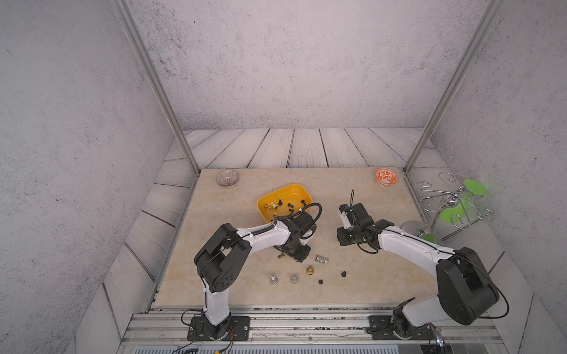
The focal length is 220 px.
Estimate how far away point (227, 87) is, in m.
0.93
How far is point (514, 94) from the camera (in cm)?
67.3
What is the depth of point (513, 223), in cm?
67.9
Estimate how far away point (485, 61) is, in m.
0.77
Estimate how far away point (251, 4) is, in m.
0.72
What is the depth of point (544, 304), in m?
0.60
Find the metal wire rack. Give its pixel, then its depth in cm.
(449, 196), 75.4 cm
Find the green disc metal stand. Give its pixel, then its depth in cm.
(456, 203), 74.6 cm
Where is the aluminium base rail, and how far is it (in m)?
(314, 324), 0.759 m
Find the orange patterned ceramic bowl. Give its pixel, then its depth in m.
(386, 177), 1.166 m
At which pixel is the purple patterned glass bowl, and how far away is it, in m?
(227, 178), 1.167 m
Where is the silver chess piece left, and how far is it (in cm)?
(273, 281), 83.7 cm
